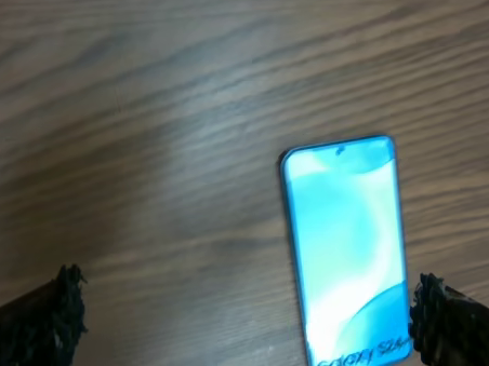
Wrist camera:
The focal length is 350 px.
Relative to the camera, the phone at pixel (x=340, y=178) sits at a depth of 21.7 cm.
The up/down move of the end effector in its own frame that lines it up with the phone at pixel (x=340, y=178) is 2.7 cm down.
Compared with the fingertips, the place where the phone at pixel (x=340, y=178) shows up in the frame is higher.
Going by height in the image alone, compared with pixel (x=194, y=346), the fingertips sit higher.
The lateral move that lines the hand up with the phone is 5.4 cm to the right.
